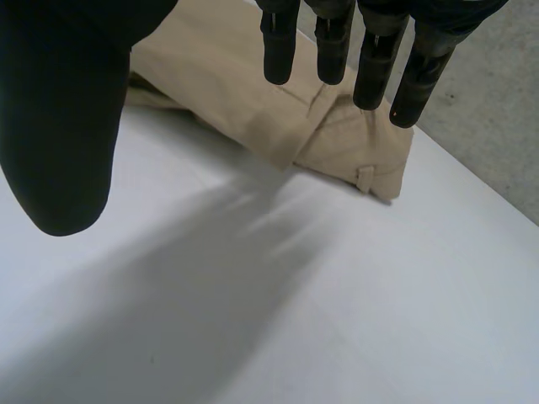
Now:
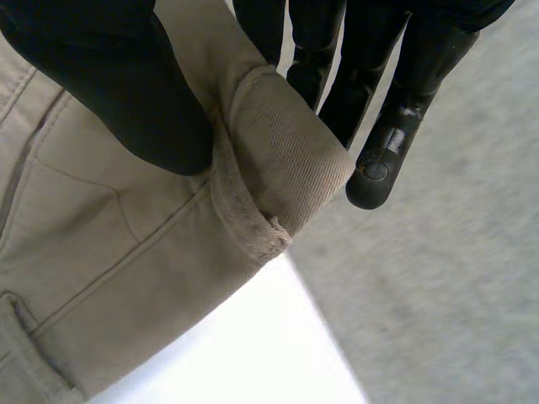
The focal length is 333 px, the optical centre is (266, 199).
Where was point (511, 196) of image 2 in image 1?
out of view
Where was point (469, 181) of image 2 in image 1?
out of view
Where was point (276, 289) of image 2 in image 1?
[415, 151]
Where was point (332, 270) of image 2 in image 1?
[471, 114]
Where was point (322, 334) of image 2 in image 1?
[481, 187]
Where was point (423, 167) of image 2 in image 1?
out of view
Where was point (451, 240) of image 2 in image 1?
out of view
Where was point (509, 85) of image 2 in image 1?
out of view
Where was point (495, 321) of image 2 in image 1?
out of view
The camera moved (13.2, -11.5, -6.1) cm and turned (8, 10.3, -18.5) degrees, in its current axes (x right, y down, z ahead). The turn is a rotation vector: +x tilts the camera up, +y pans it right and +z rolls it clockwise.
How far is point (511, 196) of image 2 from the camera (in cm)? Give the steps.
Same point in image 1: out of view, so can't triangulate
Depth ≈ 56.3 cm
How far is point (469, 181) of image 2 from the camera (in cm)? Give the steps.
Same point in image 1: out of view, so can't triangulate
Depth ≈ 59.3 cm
